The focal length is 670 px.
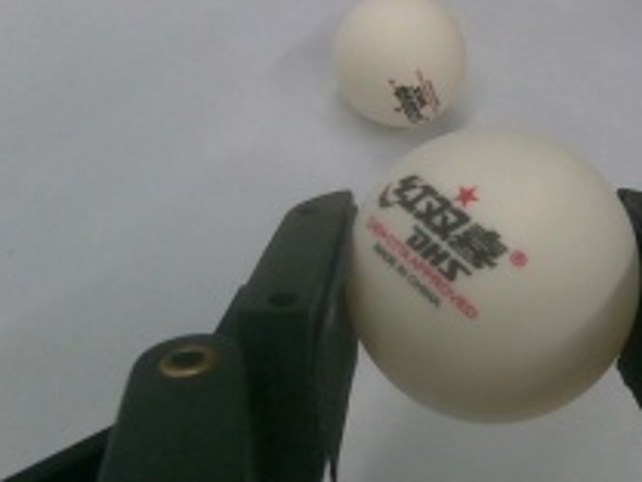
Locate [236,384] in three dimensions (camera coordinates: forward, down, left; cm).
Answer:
(6.2, 1.3, 0.7)

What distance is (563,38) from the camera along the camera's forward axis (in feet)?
0.786

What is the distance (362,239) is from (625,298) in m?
0.030

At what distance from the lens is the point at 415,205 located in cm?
7.4

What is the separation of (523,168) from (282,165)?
13.1 centimetres

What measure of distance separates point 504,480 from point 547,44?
6.17 inches

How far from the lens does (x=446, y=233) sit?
0.234ft

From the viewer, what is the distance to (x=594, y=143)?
215 millimetres

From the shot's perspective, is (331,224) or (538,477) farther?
(538,477)

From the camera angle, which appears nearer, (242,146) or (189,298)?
(189,298)

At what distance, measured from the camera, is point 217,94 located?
209mm

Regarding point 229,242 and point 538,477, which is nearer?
point 538,477

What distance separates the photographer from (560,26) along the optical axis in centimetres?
24.3

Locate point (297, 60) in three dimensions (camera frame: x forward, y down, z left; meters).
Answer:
(0.220, -0.059, 0.007)

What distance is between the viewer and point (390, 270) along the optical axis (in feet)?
0.244

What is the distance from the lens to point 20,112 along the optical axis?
0.651 feet

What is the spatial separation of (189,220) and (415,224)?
4.81 inches
